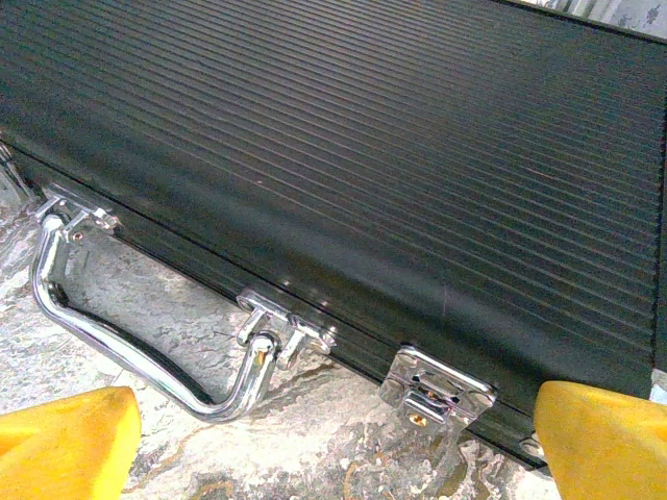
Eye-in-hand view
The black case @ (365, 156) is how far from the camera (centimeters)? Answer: 12.7 cm
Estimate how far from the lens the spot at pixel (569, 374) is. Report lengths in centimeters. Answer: 9.1 cm
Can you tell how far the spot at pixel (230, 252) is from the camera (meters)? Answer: 0.123 m
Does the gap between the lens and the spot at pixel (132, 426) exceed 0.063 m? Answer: Yes
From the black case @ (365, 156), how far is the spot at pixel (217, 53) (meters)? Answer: 0.080 m
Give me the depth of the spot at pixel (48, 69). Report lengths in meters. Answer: 0.146 m
